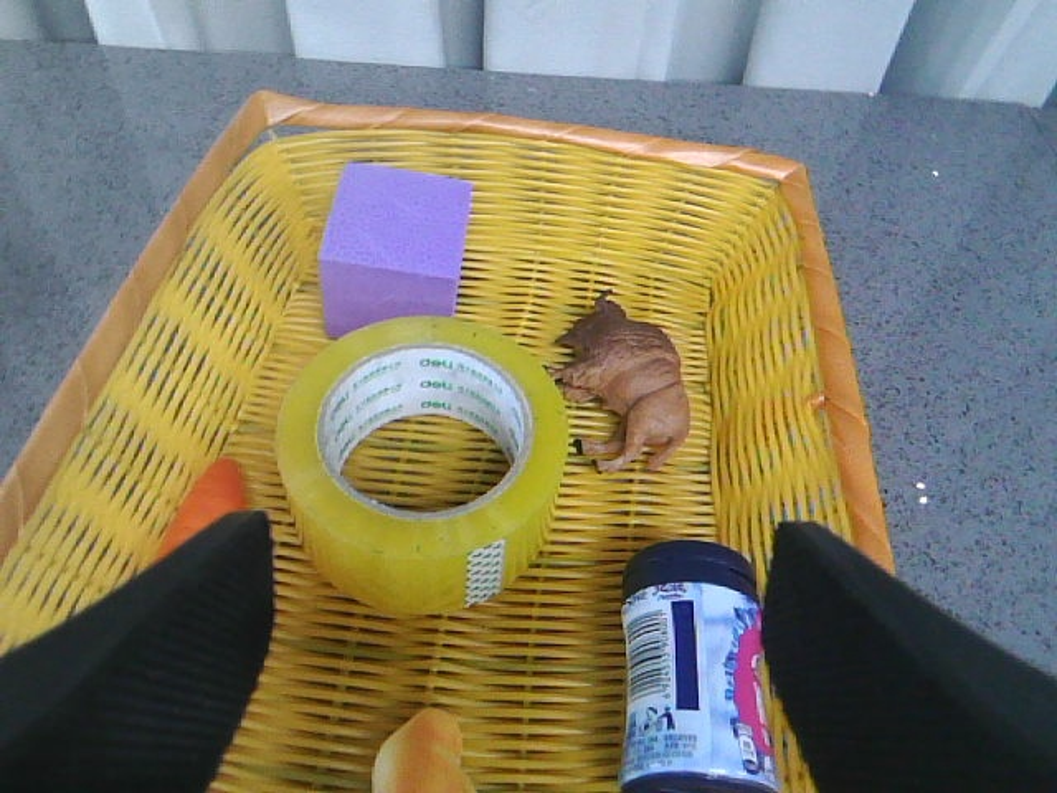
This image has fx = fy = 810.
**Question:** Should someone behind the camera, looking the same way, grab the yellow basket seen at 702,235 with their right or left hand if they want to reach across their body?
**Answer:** left

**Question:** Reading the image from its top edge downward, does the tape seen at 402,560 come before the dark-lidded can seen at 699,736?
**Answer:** yes

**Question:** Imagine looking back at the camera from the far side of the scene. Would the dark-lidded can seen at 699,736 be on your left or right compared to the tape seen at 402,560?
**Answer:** left

